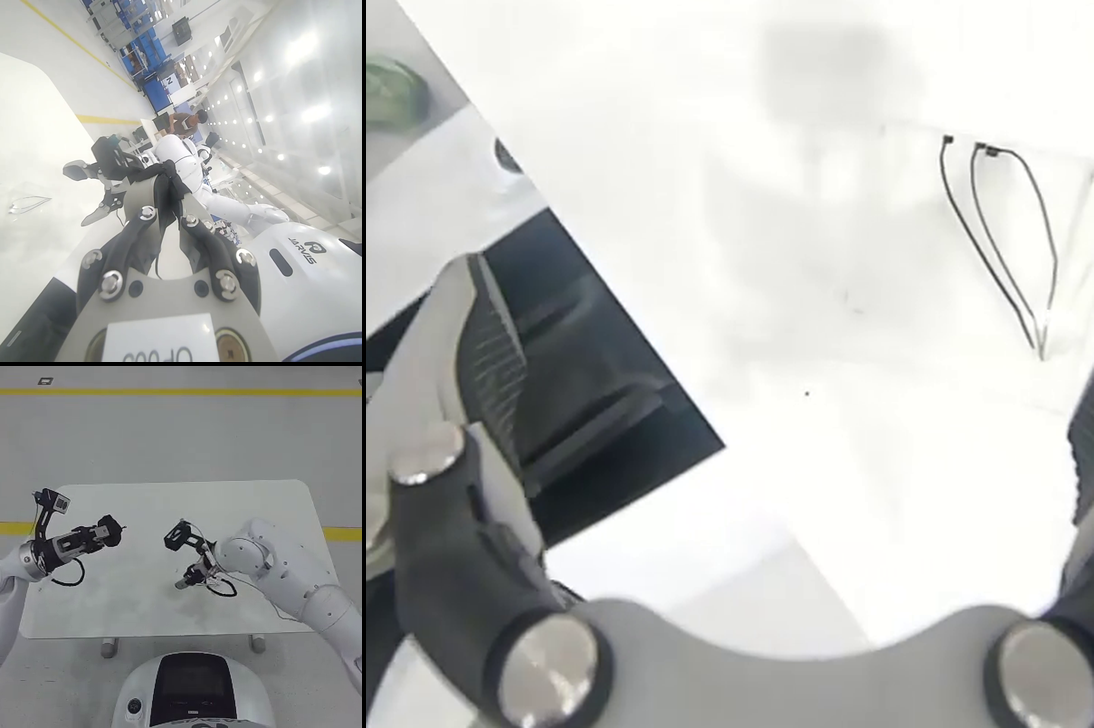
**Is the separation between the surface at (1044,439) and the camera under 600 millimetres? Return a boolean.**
true

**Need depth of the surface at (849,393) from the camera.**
The surface at (849,393) sits about 302 millimetres away.

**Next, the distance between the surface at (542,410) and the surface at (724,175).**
511 millimetres or so.

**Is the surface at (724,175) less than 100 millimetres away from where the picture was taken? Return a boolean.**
false

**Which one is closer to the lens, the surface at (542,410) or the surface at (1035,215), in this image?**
Looks like the surface at (1035,215).

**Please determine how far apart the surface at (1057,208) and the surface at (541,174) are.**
229 millimetres or so.

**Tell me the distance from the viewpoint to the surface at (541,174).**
304 millimetres.

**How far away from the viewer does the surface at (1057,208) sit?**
The camera is 241 millimetres from the surface at (1057,208).

